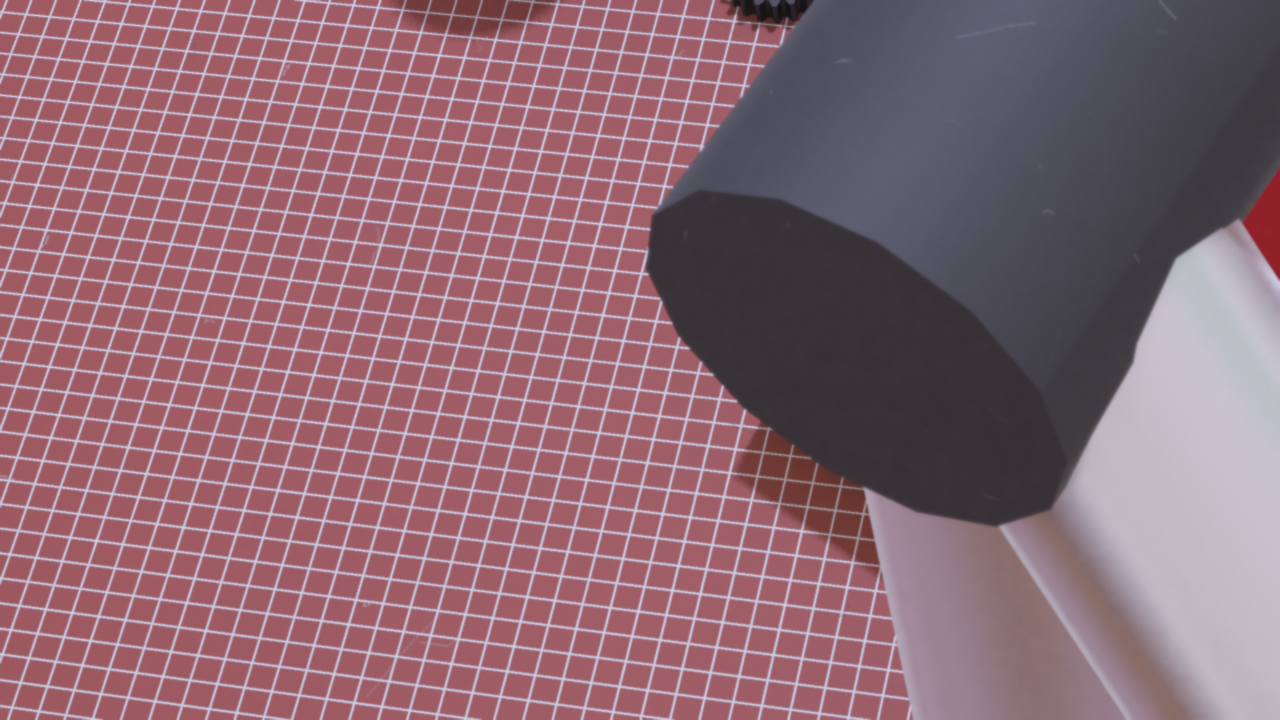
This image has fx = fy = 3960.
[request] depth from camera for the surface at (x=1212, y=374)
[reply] It's about 70.9 cm away.
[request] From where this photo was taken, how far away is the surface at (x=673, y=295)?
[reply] The surface at (x=673, y=295) sits about 73.4 cm away.
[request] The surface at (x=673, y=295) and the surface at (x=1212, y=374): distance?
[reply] I'd say 10.0 cm.
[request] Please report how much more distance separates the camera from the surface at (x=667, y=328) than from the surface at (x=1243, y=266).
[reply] I'd say 55.7 cm.
